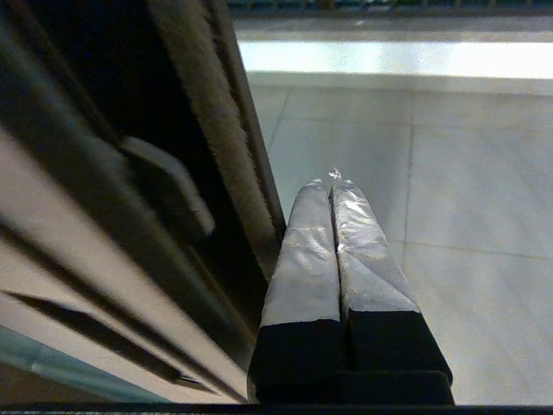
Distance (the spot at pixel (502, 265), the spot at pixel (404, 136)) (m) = 0.63
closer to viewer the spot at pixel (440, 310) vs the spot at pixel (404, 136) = spot at pixel (440, 310)
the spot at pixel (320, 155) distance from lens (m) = 1.54
